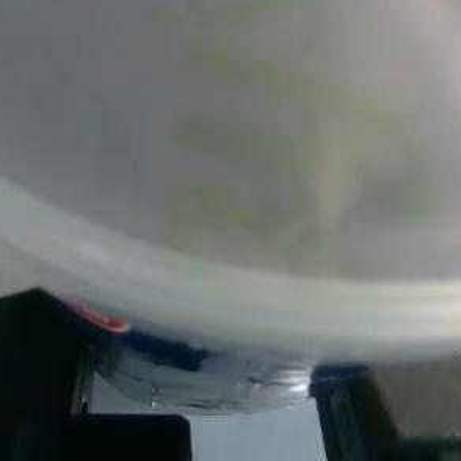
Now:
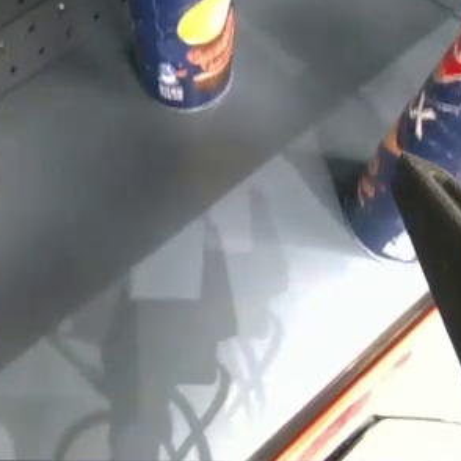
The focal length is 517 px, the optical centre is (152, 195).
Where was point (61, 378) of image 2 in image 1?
out of view
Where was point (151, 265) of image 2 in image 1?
out of view
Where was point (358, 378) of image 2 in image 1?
out of view
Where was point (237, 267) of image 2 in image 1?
out of view
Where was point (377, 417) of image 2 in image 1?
out of view
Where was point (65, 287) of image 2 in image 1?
out of view
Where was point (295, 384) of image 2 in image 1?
out of view
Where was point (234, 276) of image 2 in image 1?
out of view
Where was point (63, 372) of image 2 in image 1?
out of view
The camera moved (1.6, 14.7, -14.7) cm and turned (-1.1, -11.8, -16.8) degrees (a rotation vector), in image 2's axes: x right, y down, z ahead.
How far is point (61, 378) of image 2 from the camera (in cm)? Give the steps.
In image 1: out of view, so can't triangulate
Depth by eye ~ 29.2 cm
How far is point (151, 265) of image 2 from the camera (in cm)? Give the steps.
In image 1: out of view, so can't triangulate
Depth by eye ~ 31.6 cm
